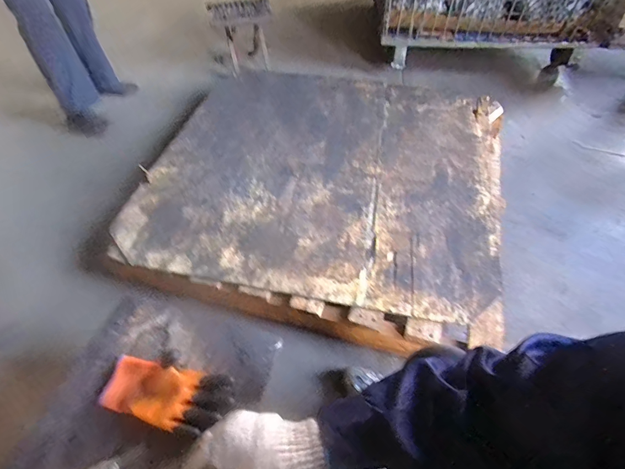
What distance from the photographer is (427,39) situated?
1870mm

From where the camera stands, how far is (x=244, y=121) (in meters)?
1.422

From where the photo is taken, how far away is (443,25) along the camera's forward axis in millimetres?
1835

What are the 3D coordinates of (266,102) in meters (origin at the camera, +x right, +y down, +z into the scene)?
(-0.187, -0.539, 1.479)

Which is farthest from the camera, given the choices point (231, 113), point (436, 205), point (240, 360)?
point (231, 113)

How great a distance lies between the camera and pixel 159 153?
4.275 feet

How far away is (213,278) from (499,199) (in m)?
0.918

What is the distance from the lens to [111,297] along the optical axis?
4.680 feet

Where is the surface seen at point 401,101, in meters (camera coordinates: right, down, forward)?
(0.380, -0.564, 1.539)

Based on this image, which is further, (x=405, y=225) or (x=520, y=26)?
(x=520, y=26)

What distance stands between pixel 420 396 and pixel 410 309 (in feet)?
1.919

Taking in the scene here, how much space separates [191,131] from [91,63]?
58.9 cm

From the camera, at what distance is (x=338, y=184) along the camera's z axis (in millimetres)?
1181

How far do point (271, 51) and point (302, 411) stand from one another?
169.5 centimetres

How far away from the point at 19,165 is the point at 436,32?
2.012 metres

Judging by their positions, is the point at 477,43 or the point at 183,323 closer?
the point at 183,323

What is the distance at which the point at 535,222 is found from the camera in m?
1.247

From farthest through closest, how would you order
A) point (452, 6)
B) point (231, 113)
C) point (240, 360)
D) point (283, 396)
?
point (452, 6), point (231, 113), point (283, 396), point (240, 360)

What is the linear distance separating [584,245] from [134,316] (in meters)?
1.326

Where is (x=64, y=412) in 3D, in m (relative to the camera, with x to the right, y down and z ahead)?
(-0.410, 0.295, 0.599)

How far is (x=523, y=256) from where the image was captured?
3.698 feet

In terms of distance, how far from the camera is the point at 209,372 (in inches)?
25.29

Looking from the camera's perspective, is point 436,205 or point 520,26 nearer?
point 436,205
